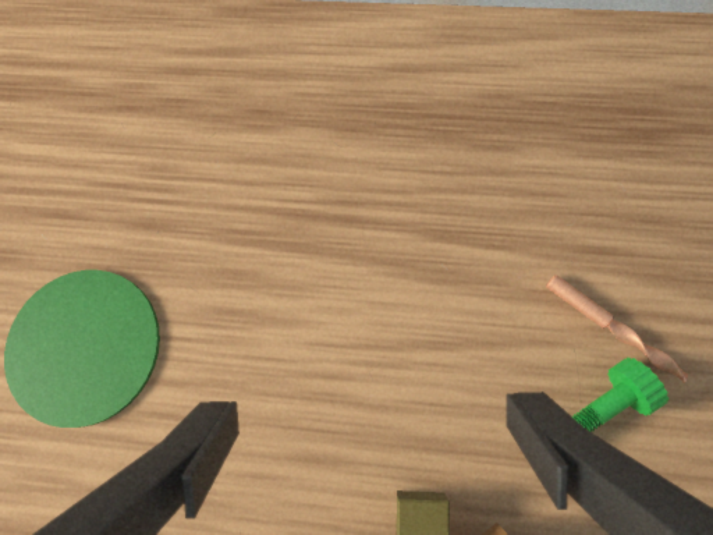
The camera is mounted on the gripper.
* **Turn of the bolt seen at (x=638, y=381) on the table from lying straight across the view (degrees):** 32 deg
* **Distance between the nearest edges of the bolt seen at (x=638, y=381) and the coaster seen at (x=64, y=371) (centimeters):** 22.2 cm
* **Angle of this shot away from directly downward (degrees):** 15 deg
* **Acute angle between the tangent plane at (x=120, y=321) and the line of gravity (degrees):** 90 deg
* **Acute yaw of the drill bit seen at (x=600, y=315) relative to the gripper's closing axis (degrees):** 41 deg
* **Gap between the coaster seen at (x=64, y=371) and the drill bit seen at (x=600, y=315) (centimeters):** 23.3 cm
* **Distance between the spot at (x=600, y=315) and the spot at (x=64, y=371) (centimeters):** 31.4 cm
